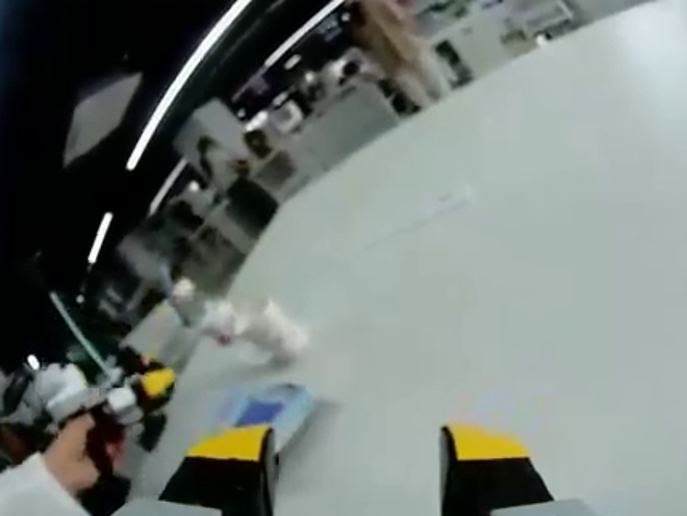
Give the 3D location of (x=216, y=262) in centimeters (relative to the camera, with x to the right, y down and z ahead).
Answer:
(-179.4, 4.3, 459.0)

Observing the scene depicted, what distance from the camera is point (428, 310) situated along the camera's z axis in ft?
1.112

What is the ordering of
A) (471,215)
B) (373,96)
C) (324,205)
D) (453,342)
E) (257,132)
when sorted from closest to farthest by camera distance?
(453,342) < (471,215) < (324,205) < (373,96) < (257,132)

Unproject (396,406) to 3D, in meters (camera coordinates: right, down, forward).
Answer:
(0.047, 0.130, 0.276)

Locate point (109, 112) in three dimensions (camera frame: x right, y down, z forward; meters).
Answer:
(-2.445, -1.558, 2.701)

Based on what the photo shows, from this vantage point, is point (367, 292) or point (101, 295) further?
point (101, 295)

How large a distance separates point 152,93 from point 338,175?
4137mm

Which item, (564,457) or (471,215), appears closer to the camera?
(564,457)

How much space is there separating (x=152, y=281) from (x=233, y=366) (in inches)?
191.06

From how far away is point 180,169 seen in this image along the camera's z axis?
4.567 metres

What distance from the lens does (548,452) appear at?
0.159 m

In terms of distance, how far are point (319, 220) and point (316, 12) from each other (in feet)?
17.418

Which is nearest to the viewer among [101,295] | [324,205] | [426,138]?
[426,138]

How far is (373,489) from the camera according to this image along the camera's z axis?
0.736ft

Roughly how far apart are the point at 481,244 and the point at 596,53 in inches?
21.80

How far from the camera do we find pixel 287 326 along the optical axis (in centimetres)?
44.0

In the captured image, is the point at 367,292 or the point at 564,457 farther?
the point at 367,292

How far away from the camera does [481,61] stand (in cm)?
245.1

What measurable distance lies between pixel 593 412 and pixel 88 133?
3957mm

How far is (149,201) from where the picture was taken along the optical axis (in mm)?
4512

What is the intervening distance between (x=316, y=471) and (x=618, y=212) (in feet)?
1.236

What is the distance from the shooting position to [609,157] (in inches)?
11.16

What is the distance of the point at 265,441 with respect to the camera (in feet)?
0.296
